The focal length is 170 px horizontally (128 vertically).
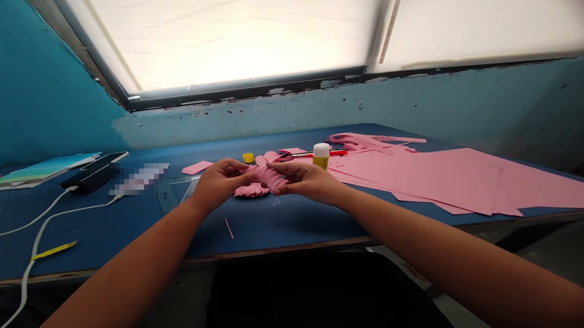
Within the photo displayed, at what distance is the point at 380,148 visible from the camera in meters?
0.522

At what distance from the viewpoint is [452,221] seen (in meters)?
0.282

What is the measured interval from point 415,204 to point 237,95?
27.50 inches

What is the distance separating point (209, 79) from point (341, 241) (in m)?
0.738

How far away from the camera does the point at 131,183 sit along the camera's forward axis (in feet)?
1.257

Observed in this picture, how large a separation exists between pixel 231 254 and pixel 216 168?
167 millimetres

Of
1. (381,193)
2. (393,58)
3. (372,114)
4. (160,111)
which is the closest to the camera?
(381,193)

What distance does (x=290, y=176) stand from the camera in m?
0.281

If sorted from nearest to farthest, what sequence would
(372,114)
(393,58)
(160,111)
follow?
(160,111) → (393,58) → (372,114)

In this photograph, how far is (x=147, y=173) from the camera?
1.367 ft

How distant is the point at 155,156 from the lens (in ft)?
1.964

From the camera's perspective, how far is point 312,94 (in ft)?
2.353

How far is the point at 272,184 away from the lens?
25.7cm

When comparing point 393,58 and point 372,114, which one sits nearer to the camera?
point 393,58

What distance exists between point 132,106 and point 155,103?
9.9 cm

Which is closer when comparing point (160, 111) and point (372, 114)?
point (160, 111)

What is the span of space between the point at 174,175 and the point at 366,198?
46.1cm

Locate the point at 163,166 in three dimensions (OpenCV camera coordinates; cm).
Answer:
(-39.9, 0.9, 45.1)

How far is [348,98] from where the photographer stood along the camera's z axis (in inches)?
30.45

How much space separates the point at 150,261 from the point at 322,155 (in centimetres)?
32.0

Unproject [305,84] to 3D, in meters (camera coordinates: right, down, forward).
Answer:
(0.048, -0.423, 0.682)

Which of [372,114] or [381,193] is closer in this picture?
[381,193]

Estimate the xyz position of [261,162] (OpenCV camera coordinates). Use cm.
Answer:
(-8.9, -0.6, 45.8)
